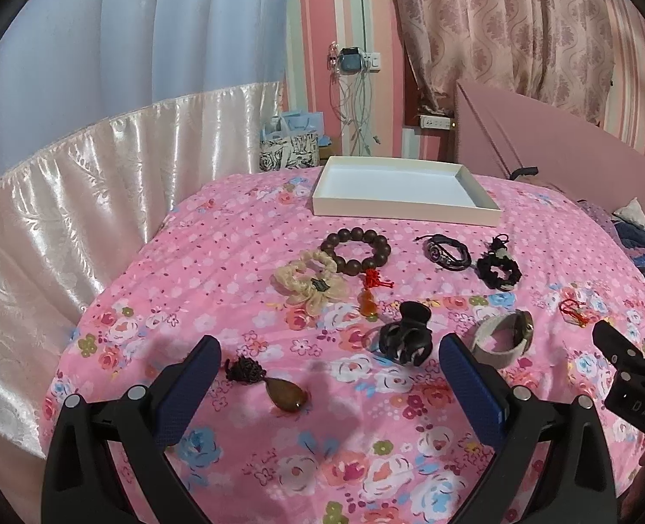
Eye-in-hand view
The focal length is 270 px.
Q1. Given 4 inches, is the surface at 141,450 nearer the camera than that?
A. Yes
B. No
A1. A

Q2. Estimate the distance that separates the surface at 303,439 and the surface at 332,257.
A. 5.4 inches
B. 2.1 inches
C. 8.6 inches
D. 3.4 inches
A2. C

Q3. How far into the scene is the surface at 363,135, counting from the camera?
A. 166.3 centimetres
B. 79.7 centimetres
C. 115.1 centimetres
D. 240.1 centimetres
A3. C

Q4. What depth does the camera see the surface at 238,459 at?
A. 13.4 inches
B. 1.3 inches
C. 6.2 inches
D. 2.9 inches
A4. C

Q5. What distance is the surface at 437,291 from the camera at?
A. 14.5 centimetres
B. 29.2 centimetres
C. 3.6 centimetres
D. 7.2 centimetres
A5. B

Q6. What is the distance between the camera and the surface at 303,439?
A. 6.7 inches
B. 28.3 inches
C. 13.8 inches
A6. A

